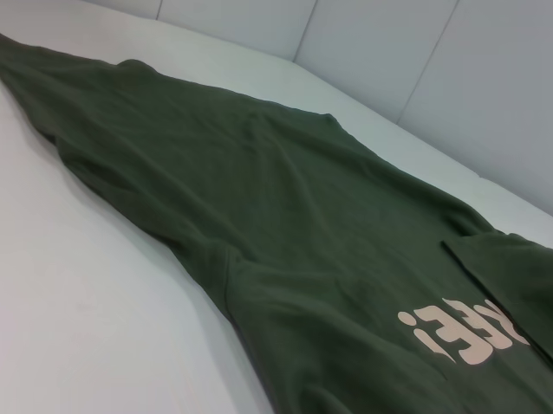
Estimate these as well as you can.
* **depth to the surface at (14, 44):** 56cm
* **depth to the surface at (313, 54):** 131cm
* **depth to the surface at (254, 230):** 39cm
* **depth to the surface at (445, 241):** 54cm
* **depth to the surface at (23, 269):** 26cm
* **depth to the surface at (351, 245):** 44cm
